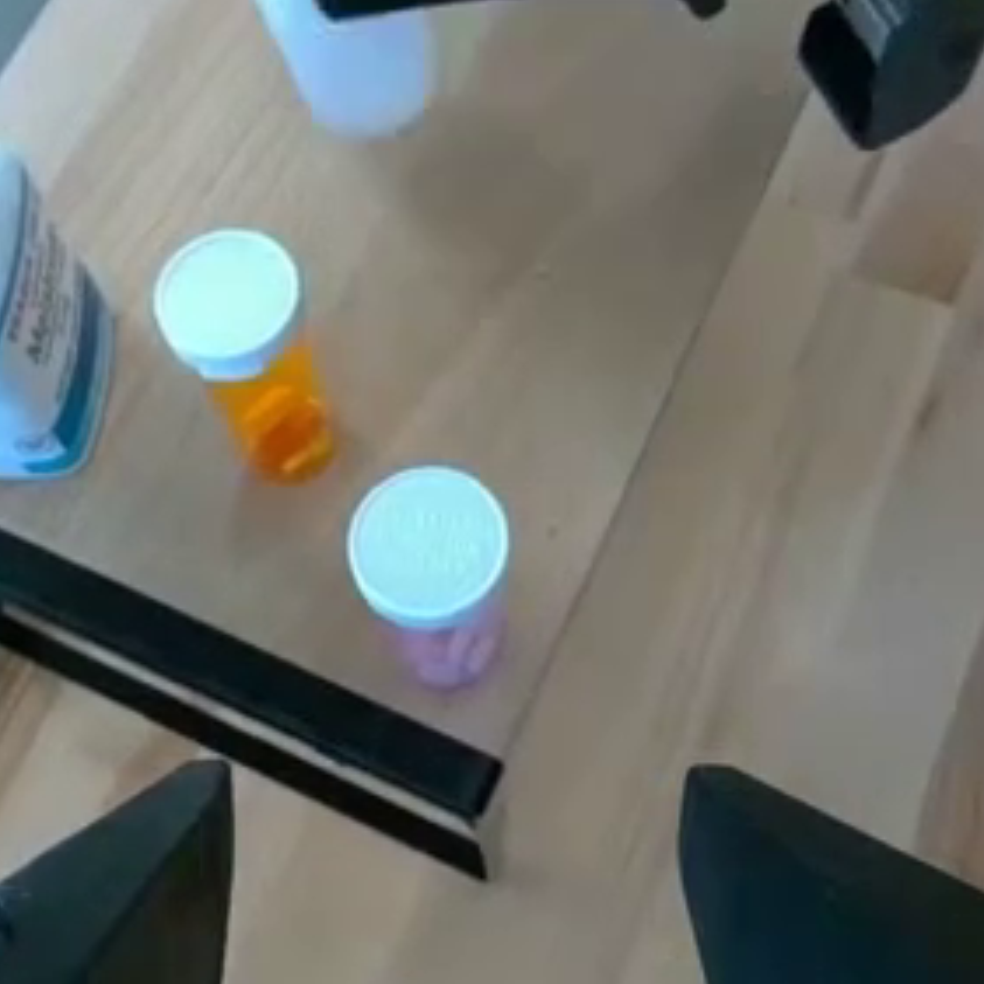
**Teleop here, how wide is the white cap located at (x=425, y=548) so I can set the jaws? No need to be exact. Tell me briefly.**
26 mm wide.

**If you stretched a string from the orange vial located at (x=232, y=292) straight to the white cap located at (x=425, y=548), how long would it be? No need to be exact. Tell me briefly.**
About 60 mm.

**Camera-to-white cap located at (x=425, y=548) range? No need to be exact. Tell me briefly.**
Depth: 185 mm.

